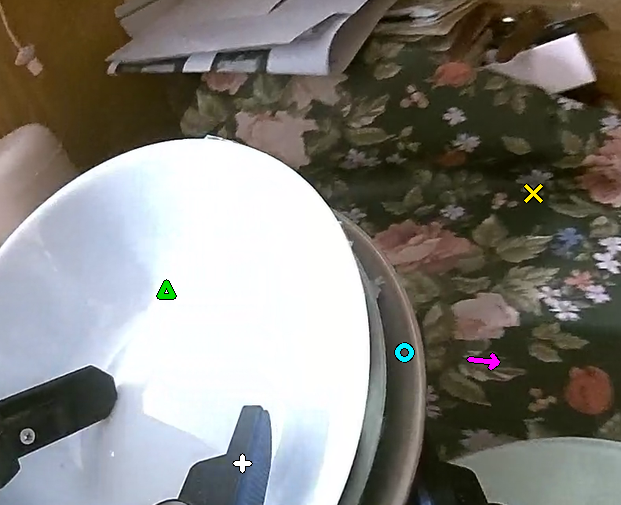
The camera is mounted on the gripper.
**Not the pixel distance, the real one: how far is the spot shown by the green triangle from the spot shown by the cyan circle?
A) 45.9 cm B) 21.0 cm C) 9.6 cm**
C

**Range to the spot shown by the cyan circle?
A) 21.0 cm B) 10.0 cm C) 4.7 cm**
B

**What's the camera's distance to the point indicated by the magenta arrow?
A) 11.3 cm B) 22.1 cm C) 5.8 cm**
B

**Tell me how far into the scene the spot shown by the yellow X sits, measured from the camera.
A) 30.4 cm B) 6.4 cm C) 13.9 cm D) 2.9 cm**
A

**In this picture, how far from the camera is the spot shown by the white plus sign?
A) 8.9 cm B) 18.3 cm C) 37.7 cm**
A

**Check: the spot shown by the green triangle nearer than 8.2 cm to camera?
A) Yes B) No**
B

